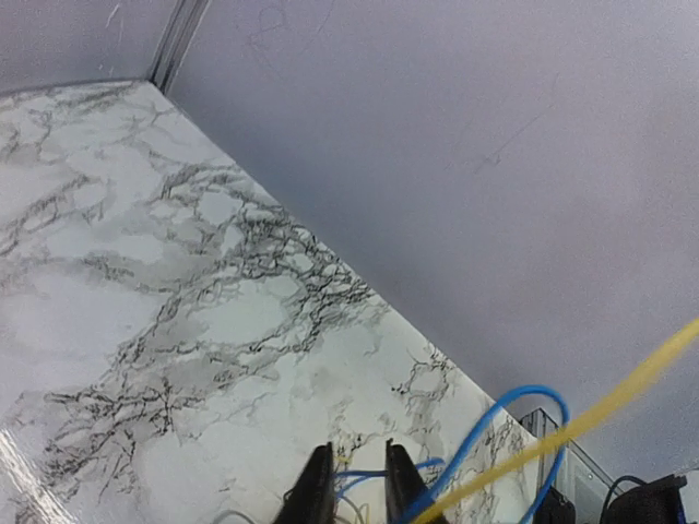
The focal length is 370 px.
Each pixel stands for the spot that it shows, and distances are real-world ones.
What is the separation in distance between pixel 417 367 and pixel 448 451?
0.287 feet

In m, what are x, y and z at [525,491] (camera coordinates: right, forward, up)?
(0.174, 0.304, -0.228)

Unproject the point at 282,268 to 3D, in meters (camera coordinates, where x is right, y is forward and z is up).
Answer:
(-0.067, 0.331, 0.001)

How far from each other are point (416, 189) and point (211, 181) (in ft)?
0.713

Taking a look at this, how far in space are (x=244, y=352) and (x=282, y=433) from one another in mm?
64

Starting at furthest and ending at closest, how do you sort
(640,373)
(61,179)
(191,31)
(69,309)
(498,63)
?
(191,31) > (640,373) > (498,63) > (61,179) > (69,309)

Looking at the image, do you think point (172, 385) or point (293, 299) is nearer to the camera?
point (172, 385)

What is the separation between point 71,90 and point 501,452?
2.060 ft

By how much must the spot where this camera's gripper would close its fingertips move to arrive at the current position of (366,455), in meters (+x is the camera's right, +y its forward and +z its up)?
(0.007, 0.154, -0.083)

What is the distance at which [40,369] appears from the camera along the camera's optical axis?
152 mm

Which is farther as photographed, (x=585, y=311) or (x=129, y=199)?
(x=585, y=311)

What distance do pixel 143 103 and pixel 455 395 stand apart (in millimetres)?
495

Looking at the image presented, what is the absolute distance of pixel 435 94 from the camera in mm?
342

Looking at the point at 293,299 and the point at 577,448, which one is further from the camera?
the point at 577,448

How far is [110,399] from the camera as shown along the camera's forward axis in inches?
6.74

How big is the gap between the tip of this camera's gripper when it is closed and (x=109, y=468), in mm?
151

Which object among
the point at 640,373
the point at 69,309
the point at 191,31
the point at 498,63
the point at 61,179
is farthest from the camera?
the point at 191,31

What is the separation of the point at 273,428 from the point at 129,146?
303 mm

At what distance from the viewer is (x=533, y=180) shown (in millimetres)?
335

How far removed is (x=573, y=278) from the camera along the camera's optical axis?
1.152 feet

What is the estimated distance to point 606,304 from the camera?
13.56 inches

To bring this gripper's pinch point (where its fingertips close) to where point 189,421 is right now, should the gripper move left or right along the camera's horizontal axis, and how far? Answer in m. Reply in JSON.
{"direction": "left", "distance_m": 0.100}

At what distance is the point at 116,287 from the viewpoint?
0.716 ft

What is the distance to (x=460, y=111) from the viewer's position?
34.0cm

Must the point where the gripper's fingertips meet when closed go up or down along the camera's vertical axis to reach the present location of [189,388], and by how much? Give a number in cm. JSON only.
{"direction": "down", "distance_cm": 2.1}

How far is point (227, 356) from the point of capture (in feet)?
0.787

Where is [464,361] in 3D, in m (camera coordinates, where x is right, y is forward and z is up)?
(0.135, 0.435, -0.115)
